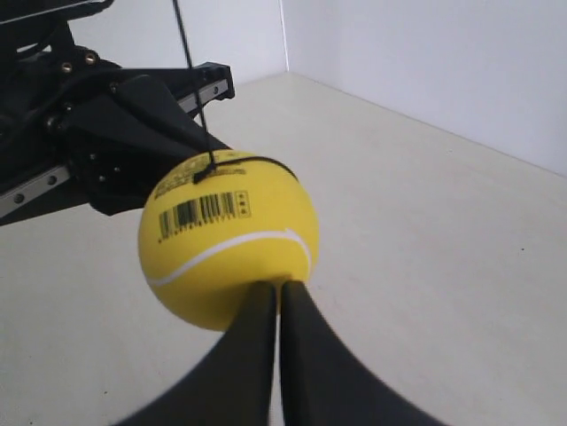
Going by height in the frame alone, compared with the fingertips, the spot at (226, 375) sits lower.
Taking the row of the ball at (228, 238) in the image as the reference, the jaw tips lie below it.
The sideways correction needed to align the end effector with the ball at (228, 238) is 1.3 centimetres to the left.
